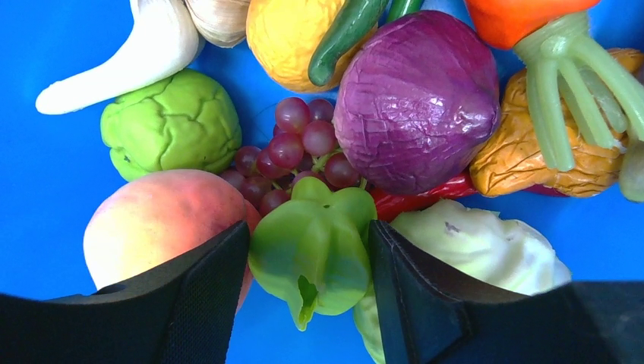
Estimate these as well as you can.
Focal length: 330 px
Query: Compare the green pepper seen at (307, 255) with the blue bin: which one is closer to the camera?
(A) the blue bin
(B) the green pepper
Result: B
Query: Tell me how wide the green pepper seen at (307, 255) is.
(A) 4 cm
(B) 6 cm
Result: B
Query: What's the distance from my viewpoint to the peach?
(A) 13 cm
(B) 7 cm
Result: A
